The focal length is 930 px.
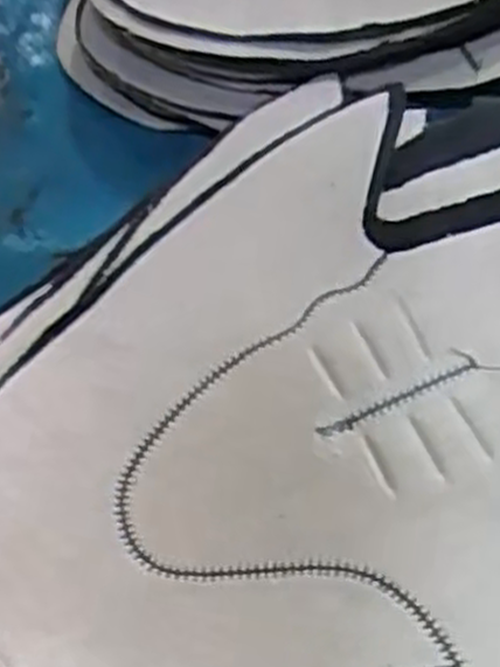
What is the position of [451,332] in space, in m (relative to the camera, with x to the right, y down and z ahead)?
(0.054, 0.000, 0.248)

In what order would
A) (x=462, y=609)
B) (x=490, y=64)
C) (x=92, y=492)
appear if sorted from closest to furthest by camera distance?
1. (x=462, y=609)
2. (x=92, y=492)
3. (x=490, y=64)

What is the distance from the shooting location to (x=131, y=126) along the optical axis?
0.371 m

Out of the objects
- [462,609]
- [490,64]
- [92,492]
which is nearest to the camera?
[462,609]

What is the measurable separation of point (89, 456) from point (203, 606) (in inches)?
2.06

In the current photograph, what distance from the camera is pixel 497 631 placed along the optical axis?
20.9 cm

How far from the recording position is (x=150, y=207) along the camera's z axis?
0.984ft

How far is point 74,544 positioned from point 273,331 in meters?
0.079

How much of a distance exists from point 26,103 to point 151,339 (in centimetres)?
16.3

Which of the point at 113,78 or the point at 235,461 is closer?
the point at 235,461

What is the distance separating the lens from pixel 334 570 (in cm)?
22.1

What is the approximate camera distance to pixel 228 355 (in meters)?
0.260

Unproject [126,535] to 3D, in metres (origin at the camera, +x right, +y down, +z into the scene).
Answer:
(-0.031, 0.051, 0.233)

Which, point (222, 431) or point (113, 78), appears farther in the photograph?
point (113, 78)

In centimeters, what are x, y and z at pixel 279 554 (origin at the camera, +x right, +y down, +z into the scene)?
(0.7, 5.5, 22.5)

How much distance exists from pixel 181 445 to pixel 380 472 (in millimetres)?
53

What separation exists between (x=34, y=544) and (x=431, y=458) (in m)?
0.102

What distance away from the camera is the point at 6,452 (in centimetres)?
24.4

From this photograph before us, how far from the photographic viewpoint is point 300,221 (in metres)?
0.282

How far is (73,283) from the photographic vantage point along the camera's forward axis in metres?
0.289

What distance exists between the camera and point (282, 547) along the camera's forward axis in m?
0.226

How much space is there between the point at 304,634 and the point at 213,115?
0.674 feet
